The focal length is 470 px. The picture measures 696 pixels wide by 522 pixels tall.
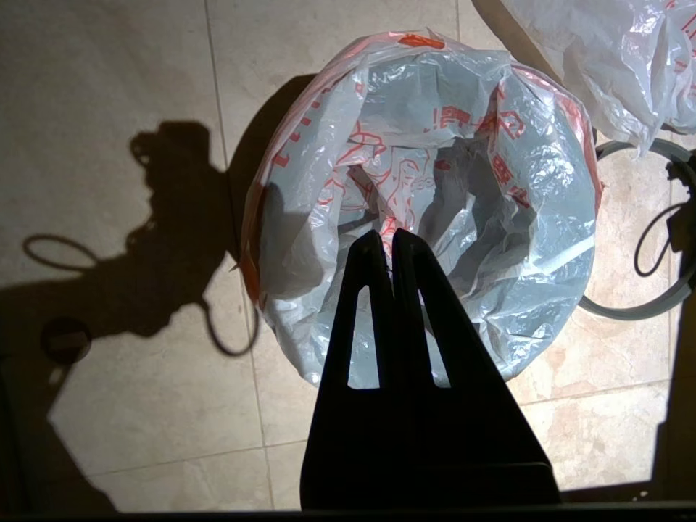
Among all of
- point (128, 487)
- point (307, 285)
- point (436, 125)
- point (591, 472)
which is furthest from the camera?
point (591, 472)

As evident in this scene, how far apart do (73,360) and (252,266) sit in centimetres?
40.2

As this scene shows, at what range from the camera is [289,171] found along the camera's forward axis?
307 millimetres

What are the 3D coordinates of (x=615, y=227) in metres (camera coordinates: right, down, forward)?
(0.375, -0.047, 0.664)

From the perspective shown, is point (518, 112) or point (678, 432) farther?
point (678, 432)

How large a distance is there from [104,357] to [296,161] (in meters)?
0.437

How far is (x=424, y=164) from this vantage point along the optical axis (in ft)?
1.456

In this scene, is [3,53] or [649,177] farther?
[649,177]

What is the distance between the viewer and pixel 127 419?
603 millimetres

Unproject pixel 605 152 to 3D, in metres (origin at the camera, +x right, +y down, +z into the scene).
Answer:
(0.350, -0.148, 0.646)

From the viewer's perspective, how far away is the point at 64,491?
1.977ft

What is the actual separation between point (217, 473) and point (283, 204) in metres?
0.475

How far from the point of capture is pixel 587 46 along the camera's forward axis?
0.508m

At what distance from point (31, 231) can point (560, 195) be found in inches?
22.59

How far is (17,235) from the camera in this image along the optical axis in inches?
21.82

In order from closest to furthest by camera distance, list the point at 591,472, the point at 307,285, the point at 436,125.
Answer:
the point at 307,285 < the point at 436,125 < the point at 591,472

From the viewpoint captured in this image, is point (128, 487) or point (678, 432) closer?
point (128, 487)

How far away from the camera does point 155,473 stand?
2.023ft

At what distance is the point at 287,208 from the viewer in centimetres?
30.9

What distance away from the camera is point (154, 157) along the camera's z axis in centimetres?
56.6

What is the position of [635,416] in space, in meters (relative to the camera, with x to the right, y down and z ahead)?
(0.434, 0.235, 0.707)

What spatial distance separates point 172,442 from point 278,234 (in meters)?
0.441

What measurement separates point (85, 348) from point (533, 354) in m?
0.523
